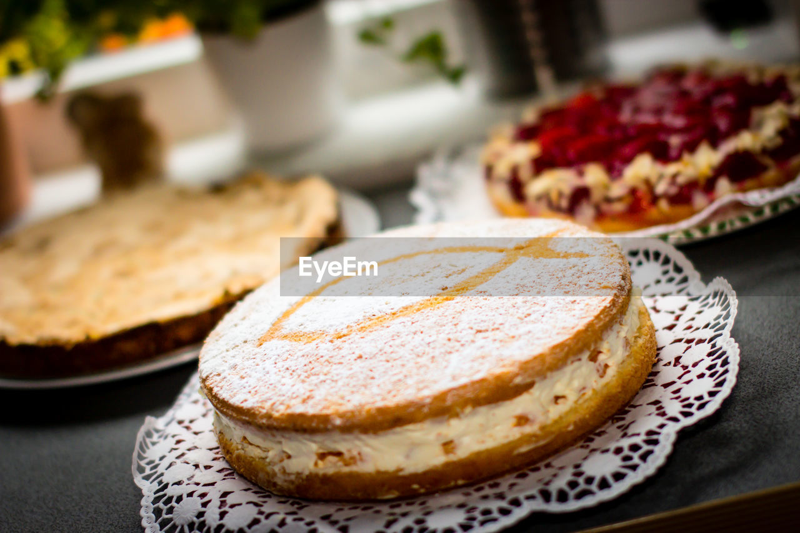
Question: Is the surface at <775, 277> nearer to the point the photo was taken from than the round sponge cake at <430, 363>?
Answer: No

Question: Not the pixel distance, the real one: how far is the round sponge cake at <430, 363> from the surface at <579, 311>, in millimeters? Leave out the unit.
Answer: 89

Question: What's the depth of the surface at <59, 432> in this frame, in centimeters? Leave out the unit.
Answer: 76.7

